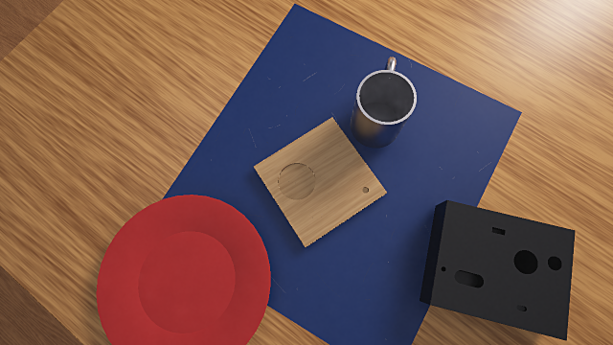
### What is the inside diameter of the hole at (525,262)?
1 inch

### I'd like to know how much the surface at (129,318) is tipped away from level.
15 deg

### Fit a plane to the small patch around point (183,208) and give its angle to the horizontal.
11 deg

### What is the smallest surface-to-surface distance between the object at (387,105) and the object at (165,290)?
7 inches

